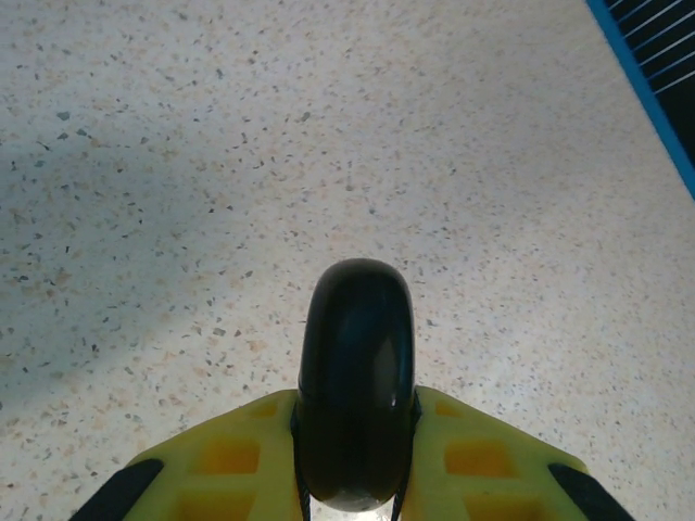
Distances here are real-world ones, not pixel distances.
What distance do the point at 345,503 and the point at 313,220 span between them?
0.152 metres

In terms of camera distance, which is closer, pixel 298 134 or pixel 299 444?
pixel 299 444

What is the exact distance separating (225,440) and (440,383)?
0.569 ft

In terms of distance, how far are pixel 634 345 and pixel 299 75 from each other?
1.018 feet

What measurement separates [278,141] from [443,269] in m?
0.116

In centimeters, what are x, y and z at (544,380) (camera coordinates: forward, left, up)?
(26.2, -12.3, -7.5)

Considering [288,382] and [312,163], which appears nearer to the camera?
[288,382]

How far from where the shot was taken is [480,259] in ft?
0.857

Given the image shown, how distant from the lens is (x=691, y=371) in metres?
0.351

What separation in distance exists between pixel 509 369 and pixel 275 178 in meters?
0.174

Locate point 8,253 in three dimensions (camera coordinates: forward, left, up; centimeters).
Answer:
(14.6, 11.9, 0.2)

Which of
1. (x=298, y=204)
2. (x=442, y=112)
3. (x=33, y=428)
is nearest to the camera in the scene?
(x=33, y=428)

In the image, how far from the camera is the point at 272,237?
7.75 inches

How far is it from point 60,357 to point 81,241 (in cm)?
4.3

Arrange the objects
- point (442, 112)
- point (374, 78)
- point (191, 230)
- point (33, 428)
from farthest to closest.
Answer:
point (442, 112)
point (374, 78)
point (191, 230)
point (33, 428)

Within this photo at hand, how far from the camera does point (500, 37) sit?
1.111 feet

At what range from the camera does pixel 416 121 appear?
0.265 m

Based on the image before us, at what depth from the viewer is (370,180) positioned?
0.235 metres

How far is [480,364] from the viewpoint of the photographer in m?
0.240

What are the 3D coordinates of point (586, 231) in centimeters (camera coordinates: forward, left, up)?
(32.8, -18.7, 2.2)

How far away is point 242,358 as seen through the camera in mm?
177

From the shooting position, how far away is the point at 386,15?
0.910ft

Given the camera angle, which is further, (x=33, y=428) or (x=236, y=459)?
(x=33, y=428)
